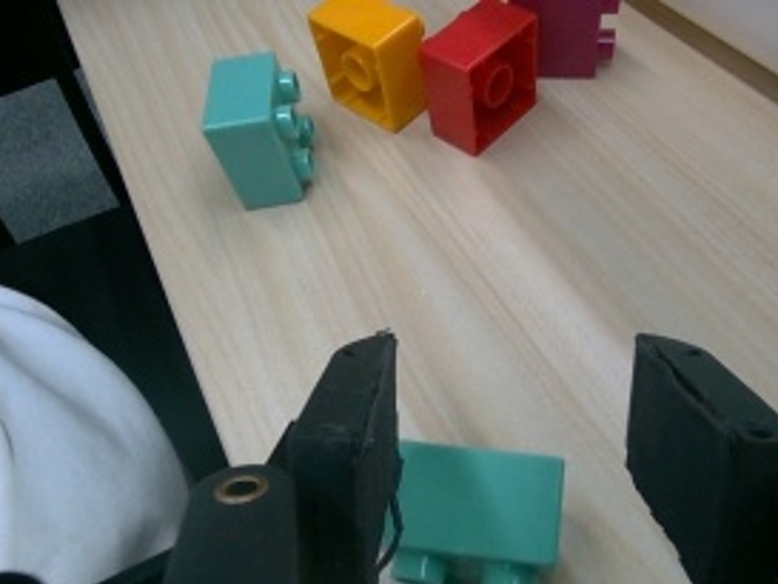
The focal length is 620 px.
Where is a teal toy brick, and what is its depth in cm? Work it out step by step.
Position in the image: (257, 135)
Opposite edges: (244, 58), (273, 203)
Apparent size = sqrt((273 - 244)**2 + (203 - 58)**2) = 148 px
Physical size ~ 4.2 cm
Distance from the camera = focal length * physical size / apparent size = 620 * 4.2 / 148 = 17.6 cm
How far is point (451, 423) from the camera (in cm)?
14.9
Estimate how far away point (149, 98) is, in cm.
22.7
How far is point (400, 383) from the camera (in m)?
0.155
